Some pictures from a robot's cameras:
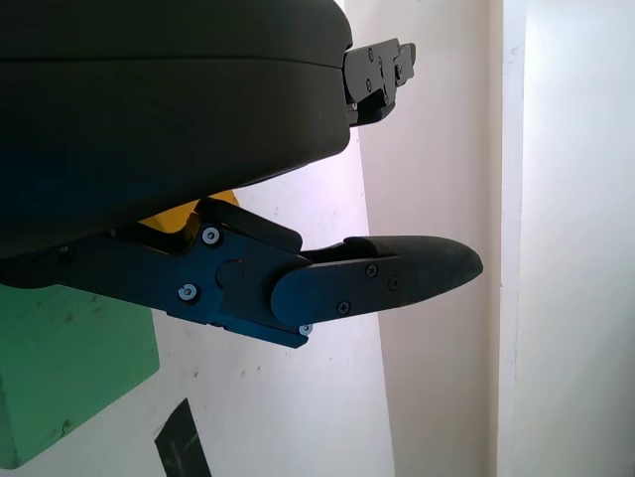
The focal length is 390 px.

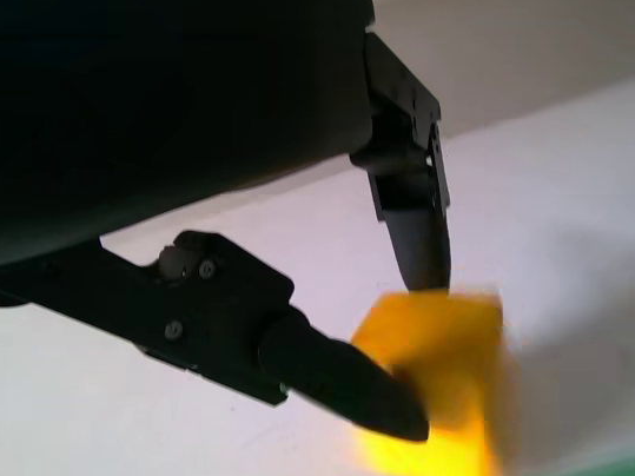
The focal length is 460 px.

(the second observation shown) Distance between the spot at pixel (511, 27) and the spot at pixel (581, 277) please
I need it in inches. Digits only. 15.5
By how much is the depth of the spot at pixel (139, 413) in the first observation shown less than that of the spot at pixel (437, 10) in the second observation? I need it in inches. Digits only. 12.5
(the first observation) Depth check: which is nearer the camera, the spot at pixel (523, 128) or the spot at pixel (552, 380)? spot at pixel (523, 128)
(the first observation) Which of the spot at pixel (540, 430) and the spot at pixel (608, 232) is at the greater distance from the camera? spot at pixel (540, 430)
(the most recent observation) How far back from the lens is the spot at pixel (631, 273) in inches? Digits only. 8.9
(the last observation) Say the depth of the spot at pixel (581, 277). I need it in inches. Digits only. 9.3
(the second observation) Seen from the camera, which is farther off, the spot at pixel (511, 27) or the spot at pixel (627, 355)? spot at pixel (511, 27)
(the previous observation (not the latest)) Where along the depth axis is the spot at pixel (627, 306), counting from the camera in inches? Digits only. 23.6
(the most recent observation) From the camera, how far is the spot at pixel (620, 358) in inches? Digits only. 7.3
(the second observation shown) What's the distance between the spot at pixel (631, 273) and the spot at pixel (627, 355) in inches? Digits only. 2.3
